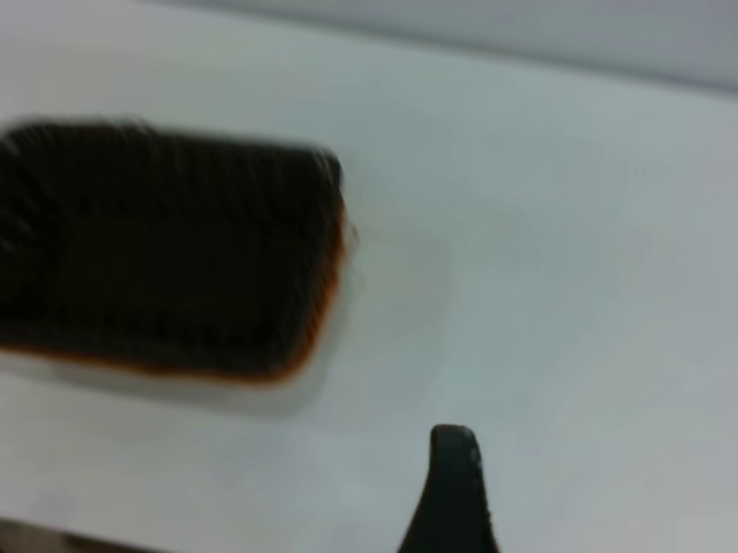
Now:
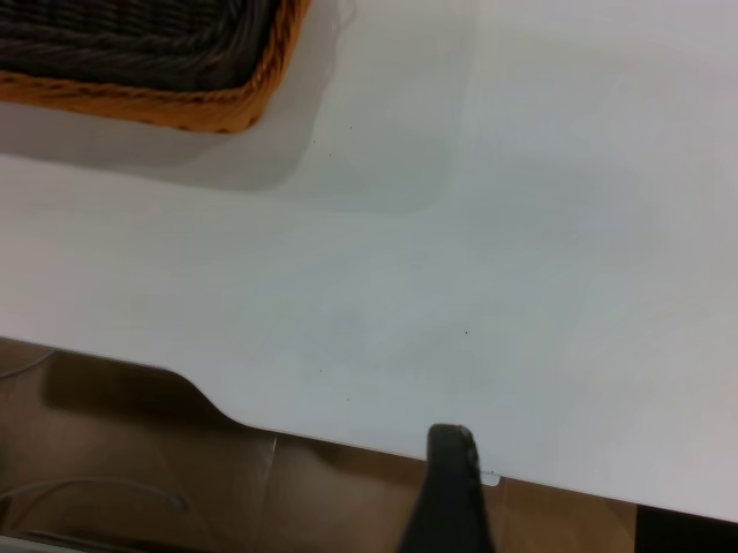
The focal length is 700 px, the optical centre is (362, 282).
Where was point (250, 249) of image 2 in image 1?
[272, 460]
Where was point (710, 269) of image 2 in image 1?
[622, 483]
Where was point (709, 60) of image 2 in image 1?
[619, 317]
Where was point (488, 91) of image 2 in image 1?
[453, 337]
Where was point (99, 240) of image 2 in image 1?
[157, 452]
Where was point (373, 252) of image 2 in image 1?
[365, 464]
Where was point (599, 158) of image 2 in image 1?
[537, 392]
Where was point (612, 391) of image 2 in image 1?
out of view
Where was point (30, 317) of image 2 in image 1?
[101, 514]
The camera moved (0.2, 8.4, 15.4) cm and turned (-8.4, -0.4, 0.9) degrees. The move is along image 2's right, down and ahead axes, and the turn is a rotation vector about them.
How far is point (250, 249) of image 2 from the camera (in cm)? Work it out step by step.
Match in image 1: (272, 460)
Lens distortion: small
With the camera's turn undone = (272, 460) rotated by (8.4, 0.4, -0.9) degrees = (281, 355)
Disparity in y = 355 - 249 = 106 px
Pixels from centre = 355 - 282 = 73 px
Depth = (focal length × move down - pixels from centre × move ahead) / disparity = (700 × 8.4 - 73 × 15.4) / 106 = (5880 - 1124.2) / 106 = 4755.8 / 106 = 44.9 cm
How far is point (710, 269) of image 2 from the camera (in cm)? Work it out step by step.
Match in image 1: (622, 483)
Lens distortion: small
With the camera's turn undone = (622, 483) rotated by (8.4, 0.4, -0.9) degrees = (622, 372)
Disparity in y = 372 - 269 = 103 px
Pixels from centre = 372 - 282 = 90 px
Depth = (focal length × move down - pixels from centre × move ahead) / disparity = (700 × 8.4 - 90 × 15.4) / 103 = (5880 - 1386) / 103 = 4494 / 103 = 43.6 cm
